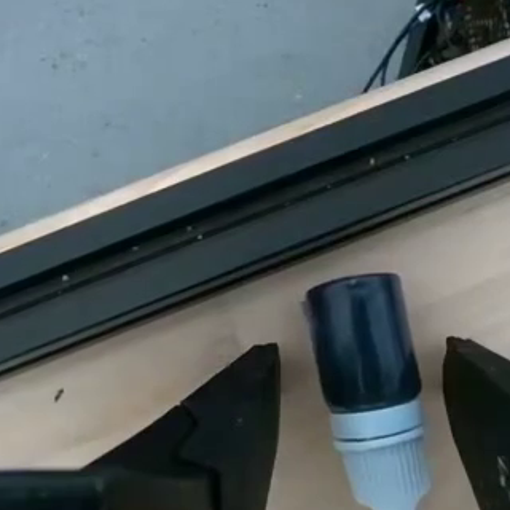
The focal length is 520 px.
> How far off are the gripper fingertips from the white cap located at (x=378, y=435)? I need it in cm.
2.5
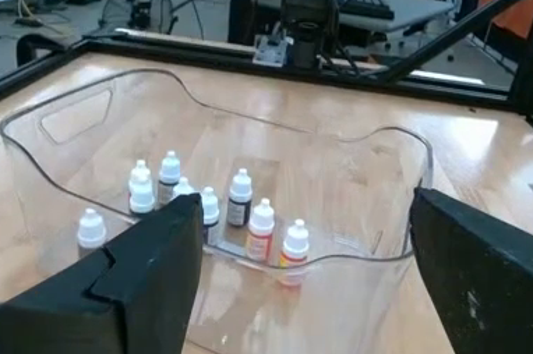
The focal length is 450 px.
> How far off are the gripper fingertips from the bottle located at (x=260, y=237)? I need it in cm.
23.7
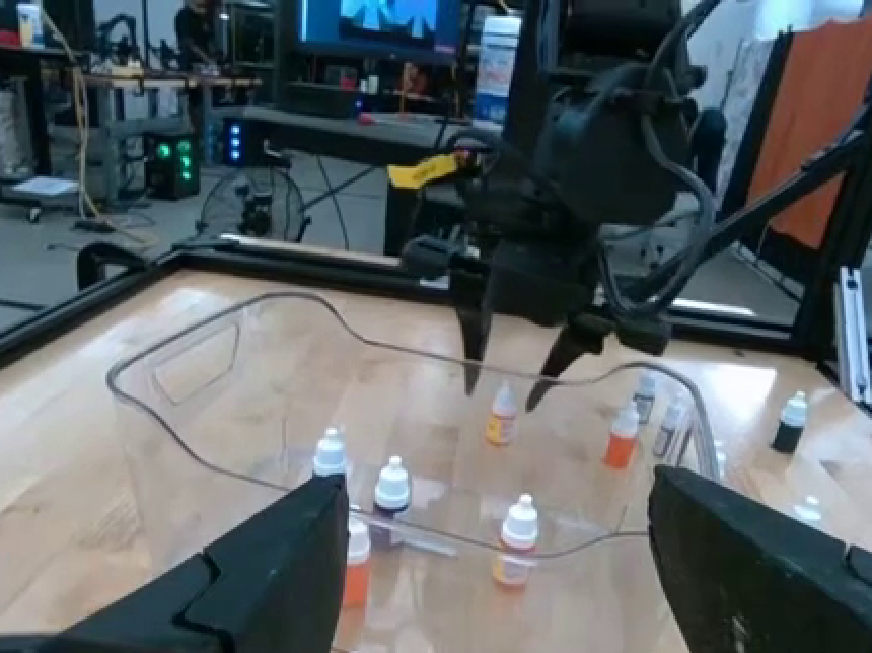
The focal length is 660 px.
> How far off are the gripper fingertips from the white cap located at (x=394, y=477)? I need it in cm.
24.5
